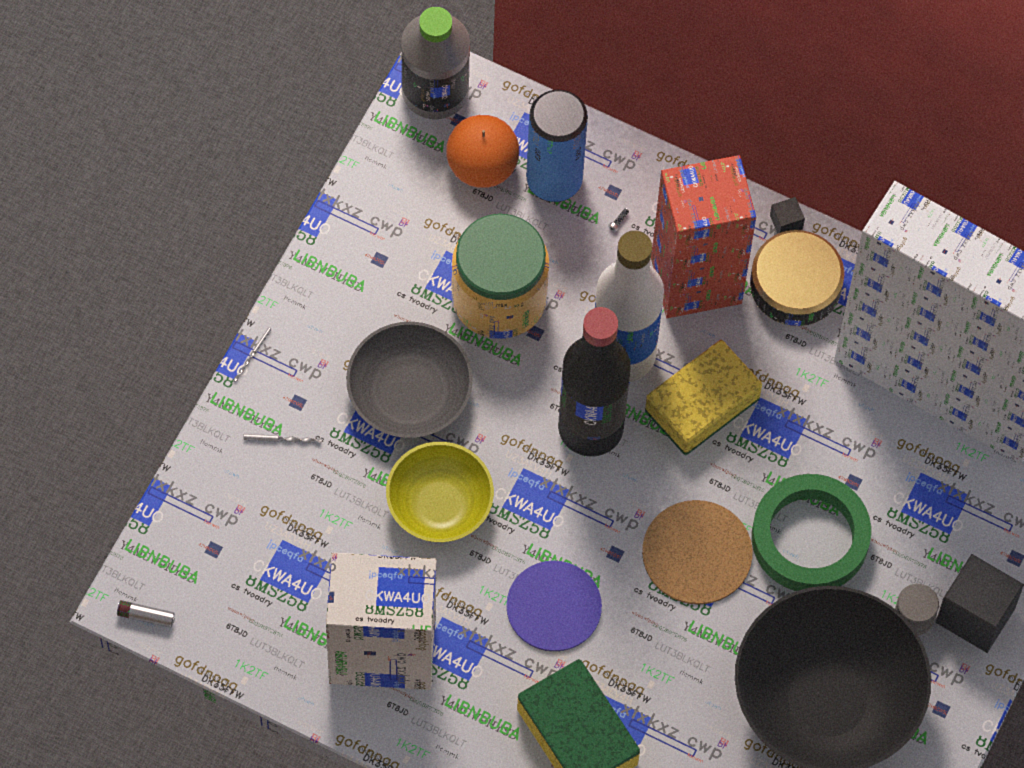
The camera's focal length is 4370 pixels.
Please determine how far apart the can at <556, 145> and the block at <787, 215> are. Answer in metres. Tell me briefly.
approx 0.24 m
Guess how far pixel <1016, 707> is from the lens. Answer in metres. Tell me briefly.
About 4.78 m.
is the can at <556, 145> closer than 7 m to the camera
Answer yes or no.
Yes.
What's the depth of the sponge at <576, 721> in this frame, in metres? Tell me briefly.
Roughly 3.83 m.
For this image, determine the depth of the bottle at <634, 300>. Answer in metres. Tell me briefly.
Roughly 3.86 m from the viewpoint.
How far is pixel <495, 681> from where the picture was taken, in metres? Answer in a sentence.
I'd estimate 3.89 m.
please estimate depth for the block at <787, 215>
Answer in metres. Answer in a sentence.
It's 4.05 m away.
